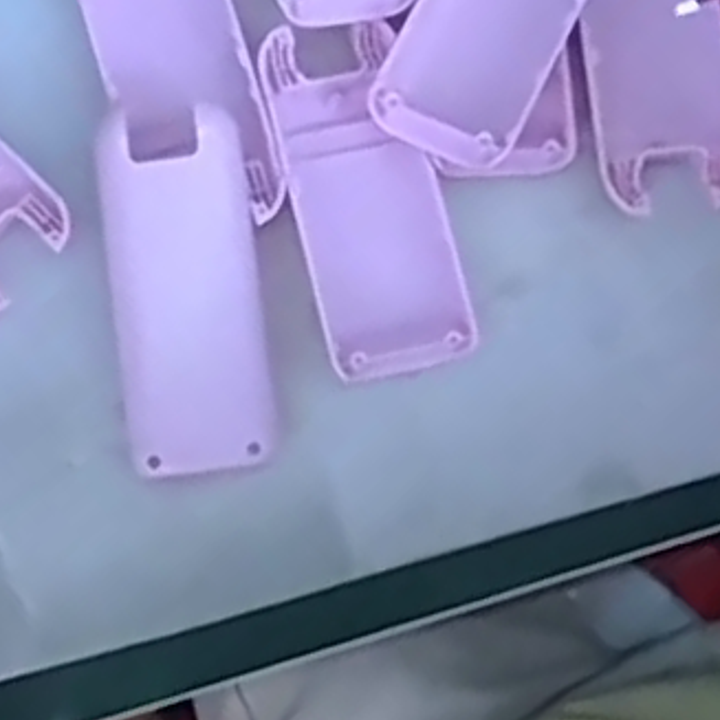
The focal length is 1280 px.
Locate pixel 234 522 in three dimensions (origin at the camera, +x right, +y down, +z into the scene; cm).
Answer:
(-3.6, 4.7, 36.7)

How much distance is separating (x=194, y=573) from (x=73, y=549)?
35 millimetres

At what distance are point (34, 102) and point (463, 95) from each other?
0.131 metres

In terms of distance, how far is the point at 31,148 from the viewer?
0.377 metres

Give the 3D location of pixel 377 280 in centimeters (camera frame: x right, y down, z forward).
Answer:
(0.5, -2.3, 36.8)

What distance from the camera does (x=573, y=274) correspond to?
1.271 ft

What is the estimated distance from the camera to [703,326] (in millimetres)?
390

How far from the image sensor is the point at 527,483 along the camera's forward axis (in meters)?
0.380

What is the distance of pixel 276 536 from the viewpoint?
369 mm

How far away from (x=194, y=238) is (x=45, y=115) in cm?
7.1

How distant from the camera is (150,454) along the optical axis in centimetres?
35.1

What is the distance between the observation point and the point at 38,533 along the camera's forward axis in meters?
0.359

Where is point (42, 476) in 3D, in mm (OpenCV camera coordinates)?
(-90, 33, 359)

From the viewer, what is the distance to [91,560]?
36.1 cm

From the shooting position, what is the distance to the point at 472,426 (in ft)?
1.246

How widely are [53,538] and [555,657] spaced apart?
26.0cm

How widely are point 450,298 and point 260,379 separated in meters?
0.060

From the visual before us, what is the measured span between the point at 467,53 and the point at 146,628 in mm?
187
